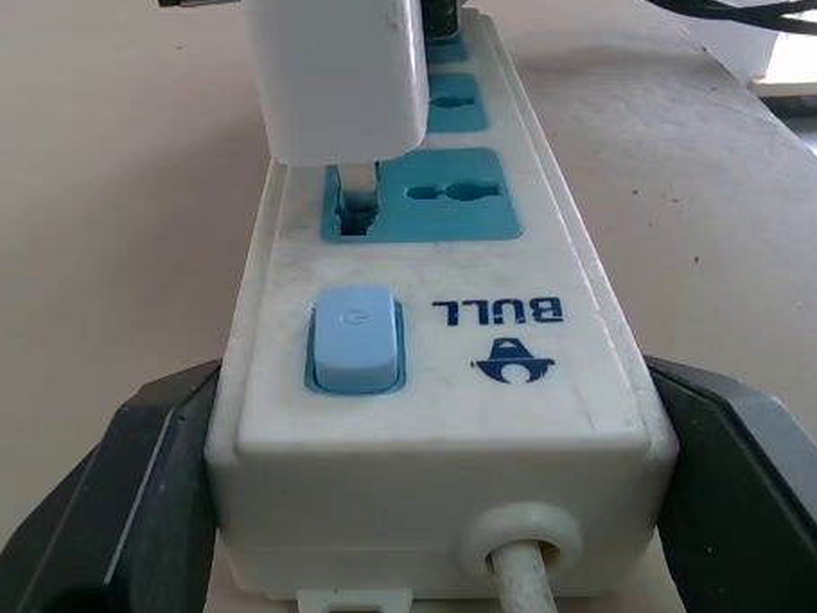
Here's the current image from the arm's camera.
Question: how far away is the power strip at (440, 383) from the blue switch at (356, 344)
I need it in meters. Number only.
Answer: 0.012

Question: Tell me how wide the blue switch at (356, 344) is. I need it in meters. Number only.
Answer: 0.012

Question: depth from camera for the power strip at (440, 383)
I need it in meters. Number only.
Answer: 0.090

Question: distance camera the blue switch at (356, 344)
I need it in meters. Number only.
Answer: 0.091

